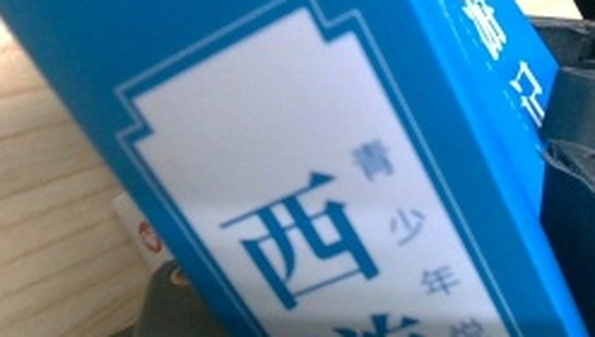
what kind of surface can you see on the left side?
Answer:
it's a light surface with a wood grain look.
how far away is point [119, 270] from the camera in this shot
Tell me briefly.
Answer:
Somewhere near 109 millimeters.
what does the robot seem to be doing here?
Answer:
it seems to be reaching for or handling a blue book-like item with chinese writing on it.
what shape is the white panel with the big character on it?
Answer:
it's a long rectangle with notched, stepped corners.
How far is the blue book located at [328, 164] from me, looking through this camera? Answer in a sentence.
Answer:
It's roughly 57 millimeters from the lens.
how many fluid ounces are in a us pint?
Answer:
16 fluid ounces
